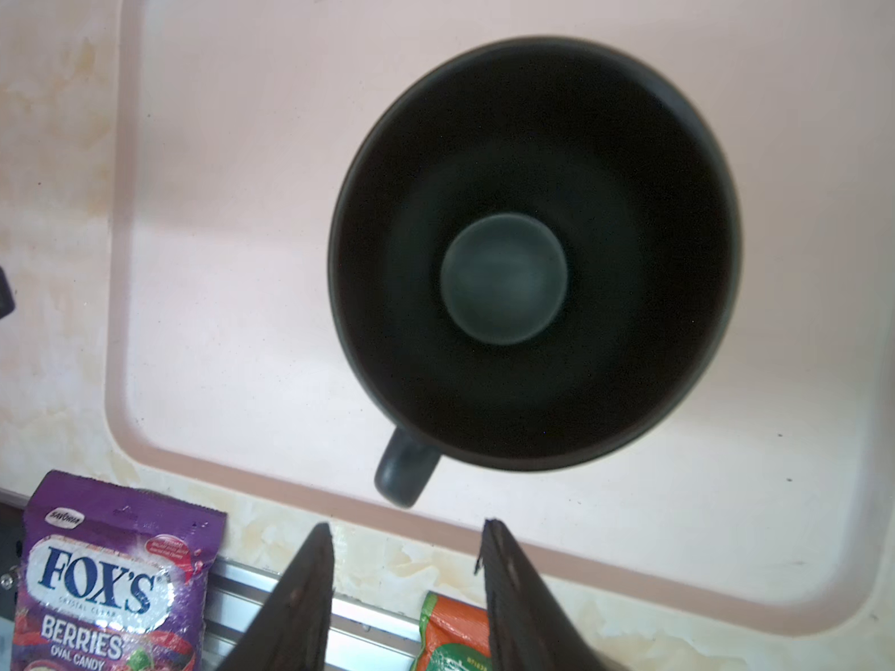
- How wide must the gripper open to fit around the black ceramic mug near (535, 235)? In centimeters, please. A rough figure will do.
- I'd say 9 centimeters.
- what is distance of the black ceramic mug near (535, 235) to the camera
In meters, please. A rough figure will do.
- About 0.17 meters.
